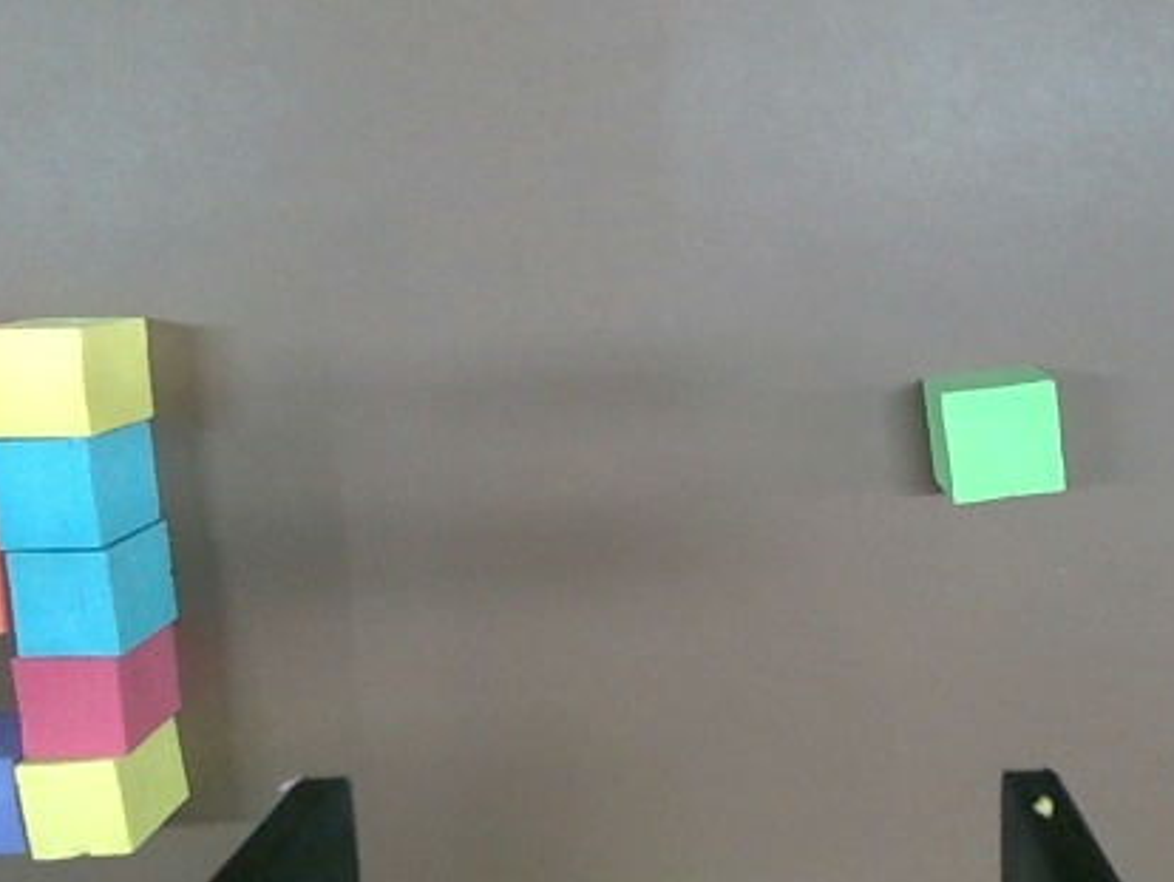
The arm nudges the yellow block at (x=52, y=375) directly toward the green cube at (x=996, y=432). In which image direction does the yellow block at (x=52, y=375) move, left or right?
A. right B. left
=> A
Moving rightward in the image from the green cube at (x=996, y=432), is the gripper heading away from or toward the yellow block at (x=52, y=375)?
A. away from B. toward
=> A
